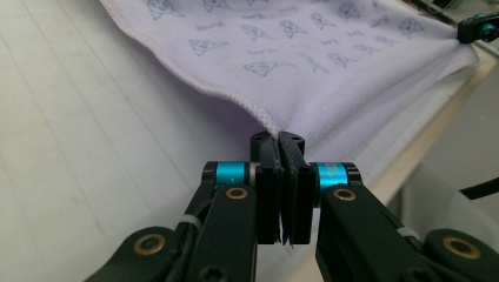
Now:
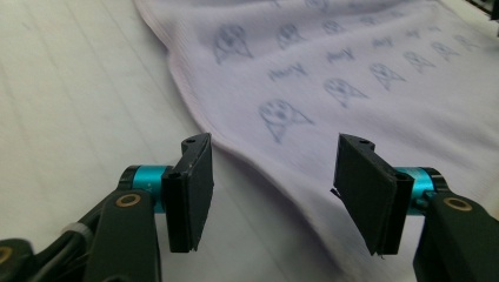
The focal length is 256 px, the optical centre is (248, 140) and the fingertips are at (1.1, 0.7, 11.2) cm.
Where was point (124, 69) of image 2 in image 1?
[72, 51]
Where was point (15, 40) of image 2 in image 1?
out of view
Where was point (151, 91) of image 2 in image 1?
[97, 69]
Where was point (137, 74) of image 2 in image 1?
[83, 55]
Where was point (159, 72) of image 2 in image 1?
[105, 53]
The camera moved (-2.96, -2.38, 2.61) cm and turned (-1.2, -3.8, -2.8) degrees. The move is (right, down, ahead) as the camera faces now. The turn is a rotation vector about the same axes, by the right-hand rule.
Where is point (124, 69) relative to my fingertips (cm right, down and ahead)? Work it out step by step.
Same point in image 1: (72, 51)
Lens distortion: small
Corrected for the turn = (72, 51) rotated by (1.2, 3.8, 2.8) degrees = (99, 41)
Parallax in y = 41 − 69 = -28 px
Pixels from centre = 41 − 140 = -99 px
Depth = (focal length × move down − pixels from centre × move ahead) ÷ parallax = (256 × (-2.38) − (-99) × 2.61) ÷ (-28) = (-609.28 − (-258.39)) ÷ (-28) = -350.89 ÷ (-28) = 12.5 cm
Right of the camera = (x − centre x) × depth ÷ focal length = (124 − 248) × 12.5 ÷ 256 = -6.1 cm
Down from the camera = (y − centre y) × depth ÷ focal length = (69 − 140) × 12.5 ÷ 256 = -3.5 cm
From the fingertips = (right, down, depth) − fingertips = (-6.1, -3.5, 12.5) − (1.1, 0.7, 11.2) = (-7.2, -4.2, 1.3) cm
Between the fingers? no
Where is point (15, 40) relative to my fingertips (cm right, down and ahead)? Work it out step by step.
Same point in image 1: out of view, so can't triangulate
Depth ≈ 12.9 cm
Right of the camera = (x − centre x) × depth ÷ focal length = (15 − 248) × 12.9 ÷ 256 = -11.7 cm
Down from the camera = (y − centre y) × depth ÷ focal length = (40 − 140) × 12.9 ÷ 256 = -5.0 cm
From the fingertips = (right, down, depth) − fingertips = (-11.7, -5.0, 12.9) − (1.1, 0.7, 11.2) = (-12.8, -5.7, 1.7) cm
Between the fingers? no
